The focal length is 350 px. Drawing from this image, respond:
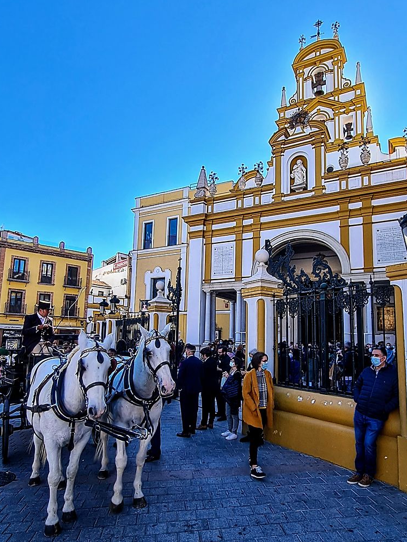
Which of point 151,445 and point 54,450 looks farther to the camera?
point 151,445

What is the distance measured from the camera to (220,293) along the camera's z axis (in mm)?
20430

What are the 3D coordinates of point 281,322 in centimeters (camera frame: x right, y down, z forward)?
(173, 115, 741)

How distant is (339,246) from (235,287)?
569cm

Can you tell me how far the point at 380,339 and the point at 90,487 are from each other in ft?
45.9

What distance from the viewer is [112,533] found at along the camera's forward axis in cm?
341

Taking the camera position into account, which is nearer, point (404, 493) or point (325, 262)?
point (404, 493)

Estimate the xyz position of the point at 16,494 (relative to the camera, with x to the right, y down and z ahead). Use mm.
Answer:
(-2428, 2914, 4432)

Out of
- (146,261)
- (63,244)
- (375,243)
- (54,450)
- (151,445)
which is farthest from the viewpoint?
(63,244)

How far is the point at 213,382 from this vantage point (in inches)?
315

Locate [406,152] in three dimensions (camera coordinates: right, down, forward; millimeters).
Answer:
(10094, -5862, 16983)

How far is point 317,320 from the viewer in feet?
23.3

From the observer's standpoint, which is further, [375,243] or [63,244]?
[63,244]

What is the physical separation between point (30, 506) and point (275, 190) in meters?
17.9

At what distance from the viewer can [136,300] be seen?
2793cm

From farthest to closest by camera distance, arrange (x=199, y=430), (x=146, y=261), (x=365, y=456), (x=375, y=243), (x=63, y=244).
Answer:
(x=63, y=244) > (x=146, y=261) > (x=375, y=243) > (x=199, y=430) > (x=365, y=456)

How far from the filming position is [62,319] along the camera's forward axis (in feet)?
127

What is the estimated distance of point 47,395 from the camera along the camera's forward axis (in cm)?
395

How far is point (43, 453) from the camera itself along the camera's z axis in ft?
16.4

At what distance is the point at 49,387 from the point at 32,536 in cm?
148

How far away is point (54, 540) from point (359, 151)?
20.4 meters

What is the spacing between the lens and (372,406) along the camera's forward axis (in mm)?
4509

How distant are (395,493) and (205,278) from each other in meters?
16.0
